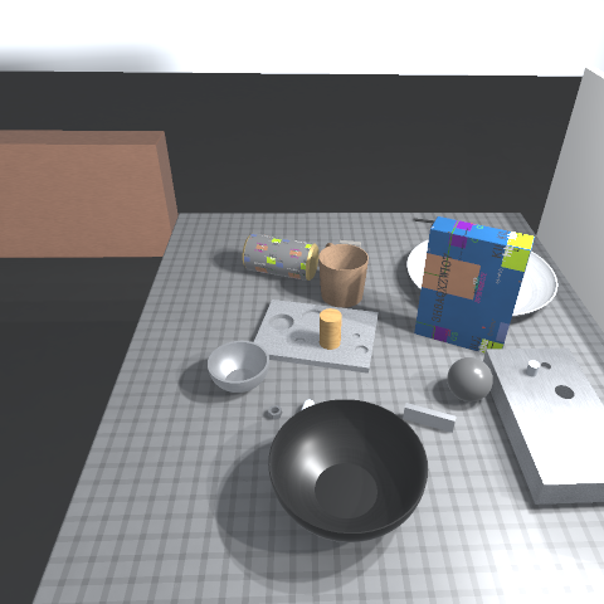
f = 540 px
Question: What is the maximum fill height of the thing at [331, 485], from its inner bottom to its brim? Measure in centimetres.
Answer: 6 centimetres

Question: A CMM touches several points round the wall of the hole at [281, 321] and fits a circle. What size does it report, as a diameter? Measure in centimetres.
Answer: 4 centimetres

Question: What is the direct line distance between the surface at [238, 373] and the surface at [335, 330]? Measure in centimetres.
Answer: 15 centimetres

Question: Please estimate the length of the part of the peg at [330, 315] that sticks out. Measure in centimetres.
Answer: 5 centimetres

